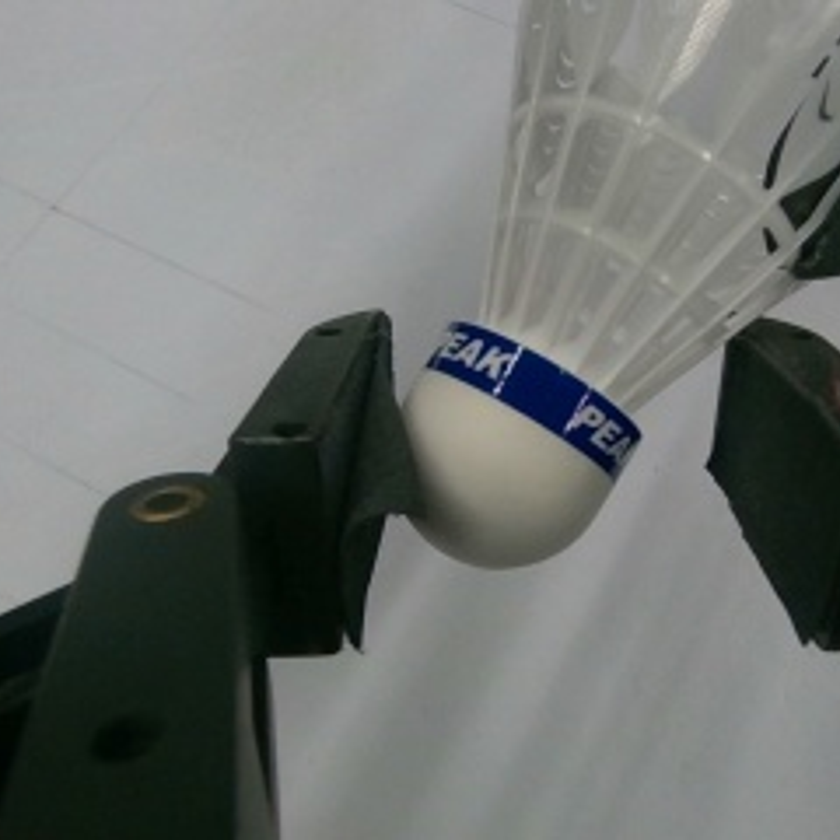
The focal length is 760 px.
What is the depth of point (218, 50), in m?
0.229
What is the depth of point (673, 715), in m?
0.162
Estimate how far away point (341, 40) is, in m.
0.231
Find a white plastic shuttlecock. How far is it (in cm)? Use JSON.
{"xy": [705, 110], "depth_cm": 7.1}
